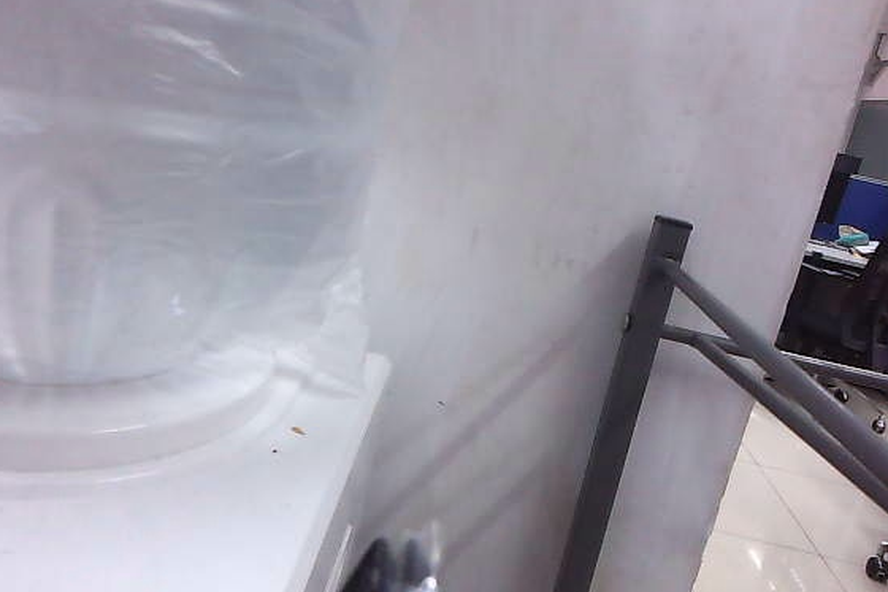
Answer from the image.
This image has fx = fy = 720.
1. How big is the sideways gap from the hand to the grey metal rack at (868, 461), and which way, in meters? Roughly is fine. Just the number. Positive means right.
+0.12
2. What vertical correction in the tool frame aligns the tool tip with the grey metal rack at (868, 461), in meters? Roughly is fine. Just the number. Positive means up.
-0.07
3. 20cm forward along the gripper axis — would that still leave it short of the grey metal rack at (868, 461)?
no
